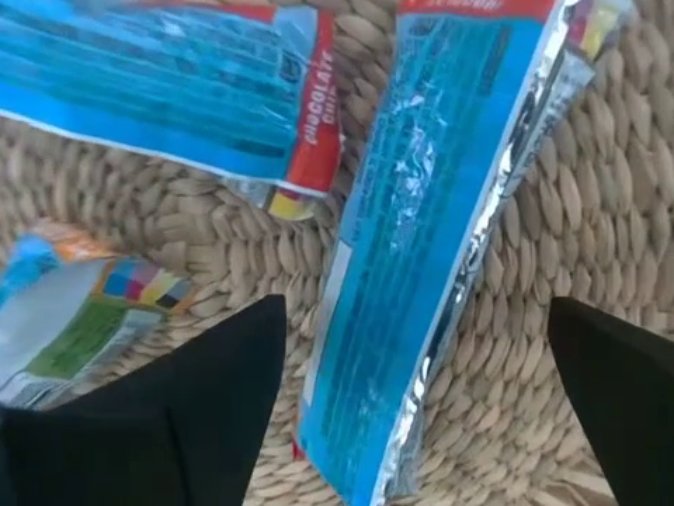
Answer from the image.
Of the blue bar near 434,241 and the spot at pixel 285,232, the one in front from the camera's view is the blue bar near 434,241.
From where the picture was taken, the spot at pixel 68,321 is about 108 millimetres away.
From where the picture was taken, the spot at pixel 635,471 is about 73 millimetres away.
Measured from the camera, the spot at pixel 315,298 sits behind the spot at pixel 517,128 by 47 millimetres.
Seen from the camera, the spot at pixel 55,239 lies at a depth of 106 millimetres.
